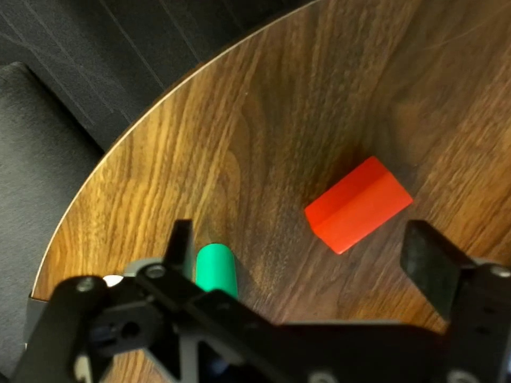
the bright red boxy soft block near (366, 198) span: 0.059 meters.
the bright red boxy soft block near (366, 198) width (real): 0.038 meters.
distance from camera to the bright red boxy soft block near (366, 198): 0.241 meters.
